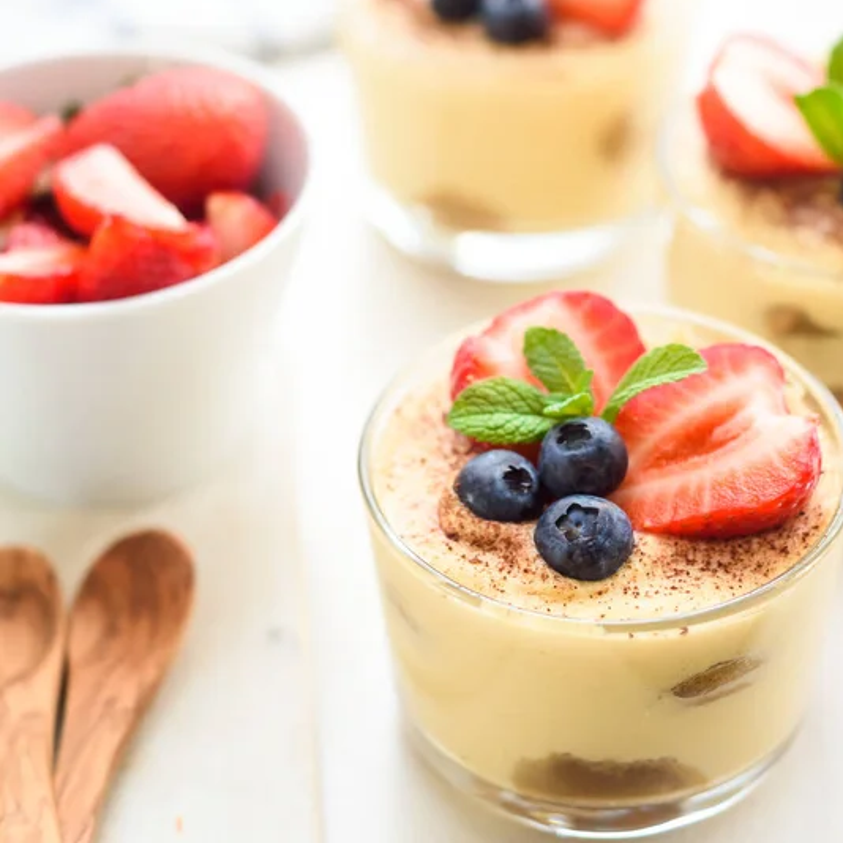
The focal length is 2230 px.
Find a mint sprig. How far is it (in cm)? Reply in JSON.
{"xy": [564, 390], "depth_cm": 38.1}
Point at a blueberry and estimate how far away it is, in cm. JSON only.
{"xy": [584, 537], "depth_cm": 35.2}
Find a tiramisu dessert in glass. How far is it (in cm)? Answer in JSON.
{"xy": [606, 558], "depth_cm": 35.3}
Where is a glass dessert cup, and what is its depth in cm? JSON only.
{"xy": [606, 676], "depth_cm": 35.2}
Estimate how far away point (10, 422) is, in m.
0.438
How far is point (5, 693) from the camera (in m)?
0.400
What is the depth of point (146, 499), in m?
0.458
